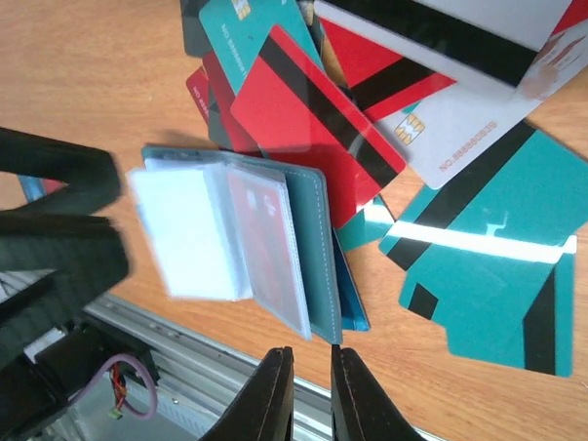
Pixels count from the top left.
<question>How far back from the lens is the teal card at (237,24)? [cm] Number only.</question>
<answer>17.8</answer>
<question>To point directly at the red card at (289,104), which way does the arm need to shift in the wrist camera view, upward or downward?</question>
<answer>up</answer>
<question>Along the approach direction, how far must the gripper still advance to reach the red card at (289,104)? [cm] Number only.</question>
<answer>11.7</answer>
